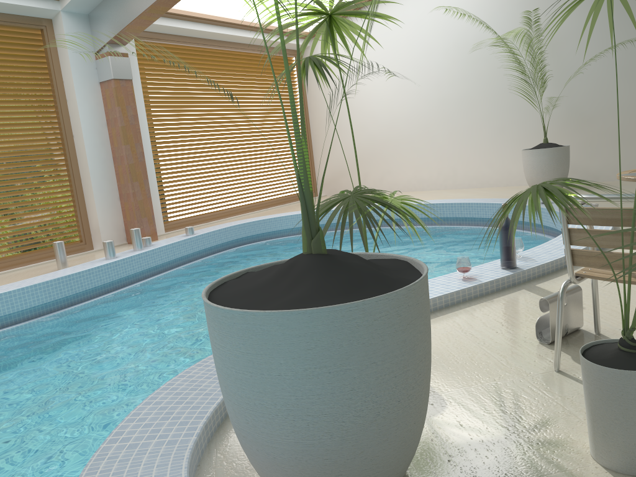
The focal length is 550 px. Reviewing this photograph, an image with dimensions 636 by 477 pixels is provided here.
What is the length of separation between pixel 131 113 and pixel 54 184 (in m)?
1.39

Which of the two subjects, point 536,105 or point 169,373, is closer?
point 169,373

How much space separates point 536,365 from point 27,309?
4.59 meters

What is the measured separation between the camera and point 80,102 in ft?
23.3

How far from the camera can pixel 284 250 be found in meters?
7.25

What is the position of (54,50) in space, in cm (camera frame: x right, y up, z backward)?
(-337, 241, -705)

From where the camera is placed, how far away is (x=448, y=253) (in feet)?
19.5

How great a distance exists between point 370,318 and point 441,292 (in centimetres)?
207

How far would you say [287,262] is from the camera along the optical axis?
1.62 metres

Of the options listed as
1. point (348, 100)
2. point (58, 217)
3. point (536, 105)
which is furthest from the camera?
point (58, 217)

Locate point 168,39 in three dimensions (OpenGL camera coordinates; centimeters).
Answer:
(-231, 308, -852)

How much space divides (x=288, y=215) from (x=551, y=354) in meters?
6.07

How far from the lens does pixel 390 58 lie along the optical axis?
10203mm

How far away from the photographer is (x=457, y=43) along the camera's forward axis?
31.0 feet

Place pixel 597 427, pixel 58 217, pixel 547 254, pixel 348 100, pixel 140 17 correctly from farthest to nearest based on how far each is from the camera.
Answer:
pixel 58 217
pixel 348 100
pixel 140 17
pixel 547 254
pixel 597 427

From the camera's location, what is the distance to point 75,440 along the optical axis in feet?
8.87

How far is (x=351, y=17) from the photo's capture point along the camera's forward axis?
34.4ft

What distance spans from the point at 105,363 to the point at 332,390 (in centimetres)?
287

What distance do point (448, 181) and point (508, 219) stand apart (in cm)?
655

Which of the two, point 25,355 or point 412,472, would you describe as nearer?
point 412,472

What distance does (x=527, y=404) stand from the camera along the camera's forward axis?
80.3 inches

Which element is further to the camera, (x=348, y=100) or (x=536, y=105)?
(x=348, y=100)

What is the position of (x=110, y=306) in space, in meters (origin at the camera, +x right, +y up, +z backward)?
(-2.00, -0.66, -5.31)
